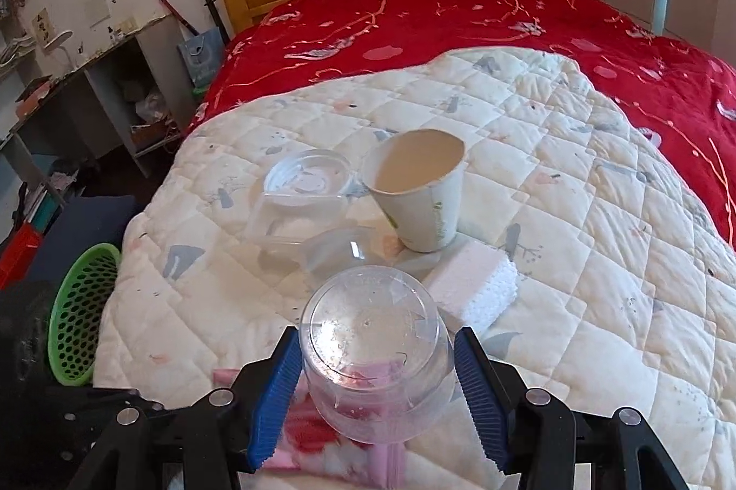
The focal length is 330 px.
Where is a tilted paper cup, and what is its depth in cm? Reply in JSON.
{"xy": [420, 191], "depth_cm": 21.1}
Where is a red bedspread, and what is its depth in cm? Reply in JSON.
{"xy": [485, 24], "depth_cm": 77.6}
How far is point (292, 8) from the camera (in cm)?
116.1
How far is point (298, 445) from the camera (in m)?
0.173
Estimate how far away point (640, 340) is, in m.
0.190
